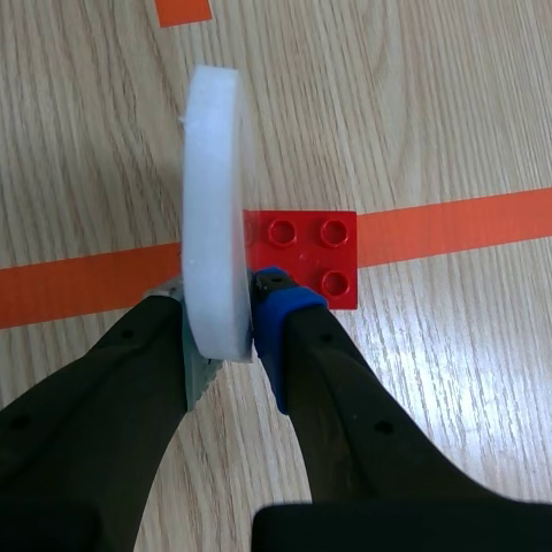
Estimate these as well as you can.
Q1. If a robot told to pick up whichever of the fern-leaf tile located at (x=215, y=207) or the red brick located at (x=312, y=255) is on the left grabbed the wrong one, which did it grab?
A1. the red brick

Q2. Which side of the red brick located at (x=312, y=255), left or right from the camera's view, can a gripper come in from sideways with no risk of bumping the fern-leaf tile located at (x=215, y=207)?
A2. right

